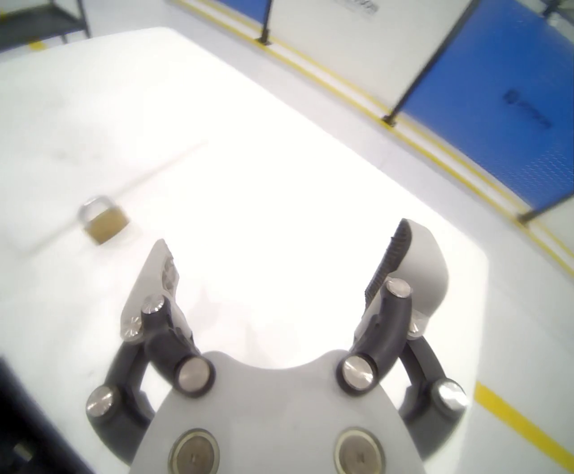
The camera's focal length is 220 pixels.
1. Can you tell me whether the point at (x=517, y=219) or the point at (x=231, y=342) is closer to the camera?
Looks like the point at (x=231, y=342).
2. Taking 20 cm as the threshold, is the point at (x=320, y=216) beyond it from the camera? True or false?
true
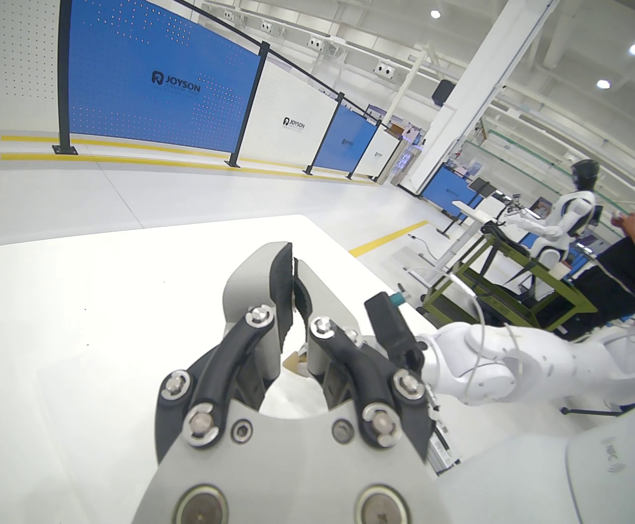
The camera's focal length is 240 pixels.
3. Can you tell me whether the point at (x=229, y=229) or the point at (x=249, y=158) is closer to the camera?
Looks like the point at (x=229, y=229).
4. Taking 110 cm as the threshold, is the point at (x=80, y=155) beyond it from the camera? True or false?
true
